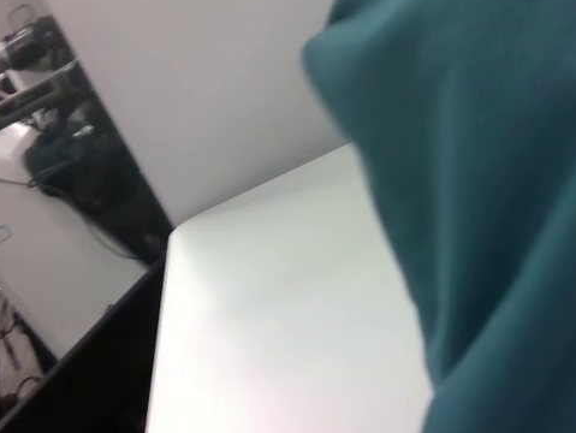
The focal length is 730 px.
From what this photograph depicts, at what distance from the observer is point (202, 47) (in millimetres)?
712

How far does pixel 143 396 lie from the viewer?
2.420ft

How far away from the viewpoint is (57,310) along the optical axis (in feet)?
6.131

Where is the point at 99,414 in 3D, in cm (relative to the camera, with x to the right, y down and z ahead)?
(-17.6, 18.5, 69.5)

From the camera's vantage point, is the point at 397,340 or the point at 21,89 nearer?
the point at 397,340

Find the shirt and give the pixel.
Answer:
(539,176)

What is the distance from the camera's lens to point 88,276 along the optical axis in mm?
1839

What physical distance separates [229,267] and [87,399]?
0.200 m

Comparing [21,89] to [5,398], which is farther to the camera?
[5,398]

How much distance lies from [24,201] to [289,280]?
1.351m

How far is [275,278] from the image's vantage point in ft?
1.814

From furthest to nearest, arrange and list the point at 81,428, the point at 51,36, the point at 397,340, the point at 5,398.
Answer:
the point at 5,398 → the point at 51,36 → the point at 81,428 → the point at 397,340

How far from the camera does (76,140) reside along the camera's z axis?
5.138 feet

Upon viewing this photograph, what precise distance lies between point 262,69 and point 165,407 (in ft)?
1.266

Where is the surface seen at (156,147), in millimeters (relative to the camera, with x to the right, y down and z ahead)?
(-130, -69, 736)

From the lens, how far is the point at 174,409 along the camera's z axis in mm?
458

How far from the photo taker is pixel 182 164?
746mm

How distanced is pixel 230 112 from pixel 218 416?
0.381 metres
